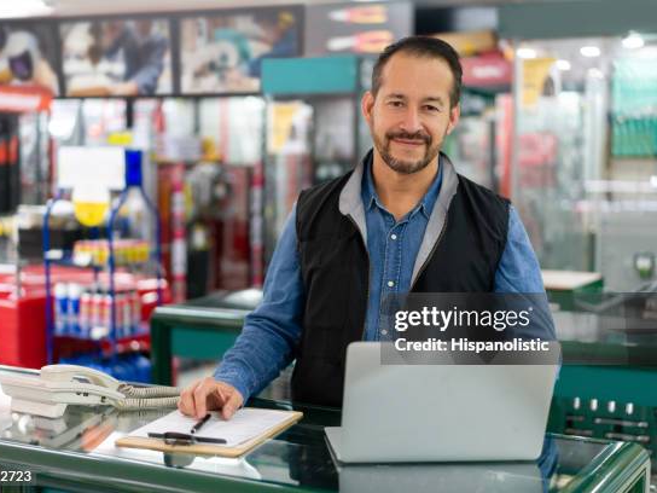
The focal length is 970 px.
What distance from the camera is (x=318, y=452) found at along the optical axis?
2.01m

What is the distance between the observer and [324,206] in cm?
261

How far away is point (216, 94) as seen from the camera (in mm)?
10249

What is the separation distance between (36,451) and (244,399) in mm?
537

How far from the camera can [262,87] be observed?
7.70 m

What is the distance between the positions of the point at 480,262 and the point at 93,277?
4620 millimetres

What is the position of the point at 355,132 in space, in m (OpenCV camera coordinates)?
(0.21, -0.88, 7.51)

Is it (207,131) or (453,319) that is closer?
(453,319)

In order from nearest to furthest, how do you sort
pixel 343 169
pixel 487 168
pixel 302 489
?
pixel 302 489 < pixel 343 169 < pixel 487 168

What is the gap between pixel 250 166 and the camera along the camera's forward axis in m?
10.7

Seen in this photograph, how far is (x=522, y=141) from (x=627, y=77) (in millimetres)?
845

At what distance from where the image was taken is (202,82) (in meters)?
10.3

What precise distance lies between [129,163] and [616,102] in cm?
344

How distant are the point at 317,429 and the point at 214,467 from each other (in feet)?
1.21

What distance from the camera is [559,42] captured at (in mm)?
7018

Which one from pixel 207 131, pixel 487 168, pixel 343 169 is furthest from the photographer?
pixel 207 131

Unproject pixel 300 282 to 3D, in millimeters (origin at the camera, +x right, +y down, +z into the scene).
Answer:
(-77, 97, 2646)

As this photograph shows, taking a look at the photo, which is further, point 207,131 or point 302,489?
point 207,131

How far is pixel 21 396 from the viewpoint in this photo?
2358mm

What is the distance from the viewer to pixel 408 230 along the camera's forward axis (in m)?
2.52

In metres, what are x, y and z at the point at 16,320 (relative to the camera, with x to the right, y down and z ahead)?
(-2.04, 0.49, 6.34)

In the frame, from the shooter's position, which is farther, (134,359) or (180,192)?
(180,192)

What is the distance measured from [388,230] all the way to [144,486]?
3.20 feet
